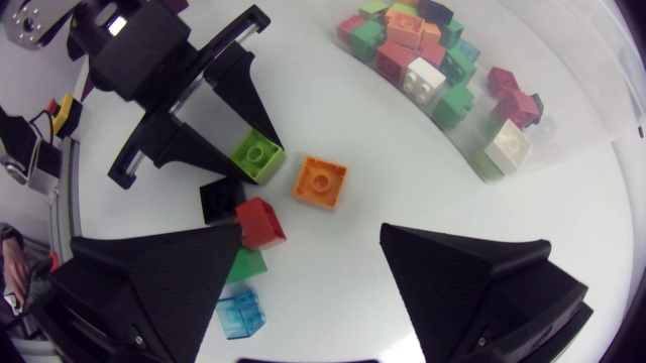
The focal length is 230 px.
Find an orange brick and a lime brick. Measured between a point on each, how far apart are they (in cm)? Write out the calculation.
Orange brick: at (321, 177), depth ≈ 16.3 cm
Lime brick: at (258, 155), depth ≈ 18.1 cm
Difference in the image plane ≈ 5.2 cm
Depth difference = 18.1 - 16.3 = 1.8 cm
Total distance = √(difference in the image plane² + depth difference²) = √(5.2² + 1.8²) = 5.5 cm
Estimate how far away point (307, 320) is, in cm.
14.7
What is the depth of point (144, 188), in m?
0.20
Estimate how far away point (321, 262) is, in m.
0.16
